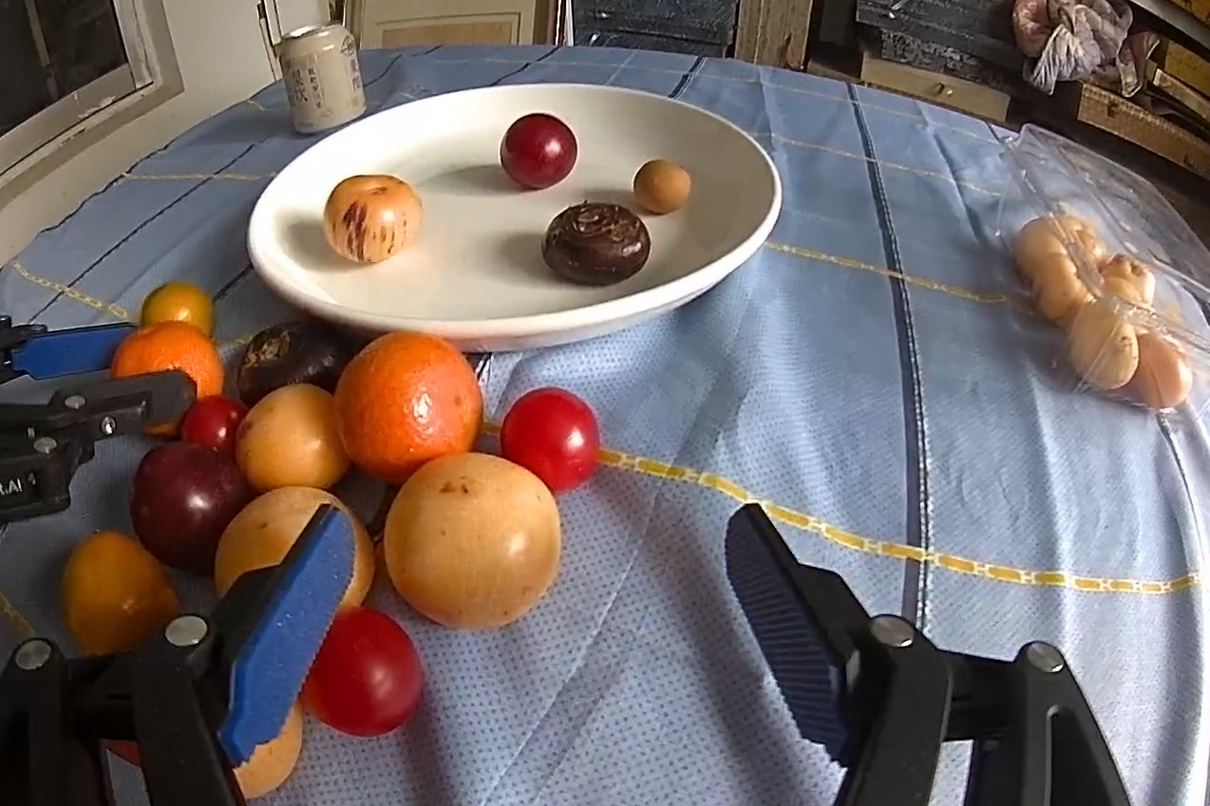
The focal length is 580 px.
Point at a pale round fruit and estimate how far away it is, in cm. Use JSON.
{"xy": [470, 533], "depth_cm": 12.8}
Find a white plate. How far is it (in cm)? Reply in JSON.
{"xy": [476, 284], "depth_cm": 24.9}
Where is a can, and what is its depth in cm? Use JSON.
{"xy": [317, 57], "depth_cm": 39.6}
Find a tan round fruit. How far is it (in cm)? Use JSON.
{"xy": [259, 536], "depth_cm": 13.3}
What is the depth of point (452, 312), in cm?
23.2
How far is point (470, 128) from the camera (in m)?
0.357
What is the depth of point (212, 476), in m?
0.153
